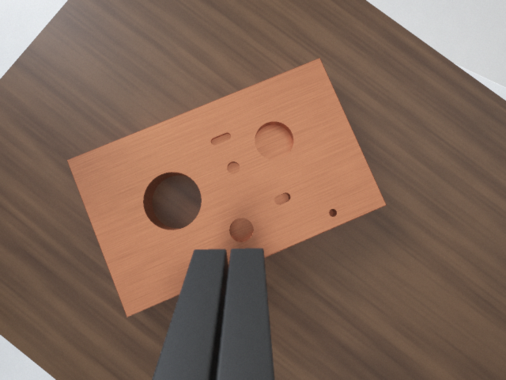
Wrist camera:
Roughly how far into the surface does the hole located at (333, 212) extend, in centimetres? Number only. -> 0.8
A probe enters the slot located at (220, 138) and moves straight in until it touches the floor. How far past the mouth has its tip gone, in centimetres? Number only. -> 0.3
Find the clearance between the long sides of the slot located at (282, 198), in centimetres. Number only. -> 0.6
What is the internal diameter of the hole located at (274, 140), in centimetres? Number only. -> 2.6
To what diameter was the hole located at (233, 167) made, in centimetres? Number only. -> 0.8
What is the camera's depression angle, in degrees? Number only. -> 86
